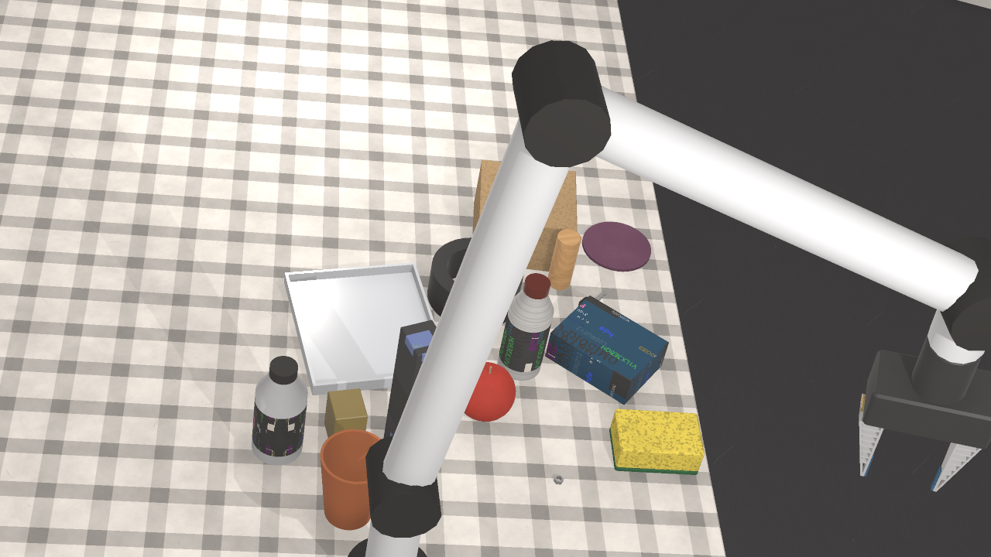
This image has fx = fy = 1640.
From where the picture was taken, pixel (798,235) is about 1.35 m away.
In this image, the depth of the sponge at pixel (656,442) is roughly 1.87 m.
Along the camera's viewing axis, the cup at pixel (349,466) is 1.77 m out.
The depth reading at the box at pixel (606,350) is 1.95 m.
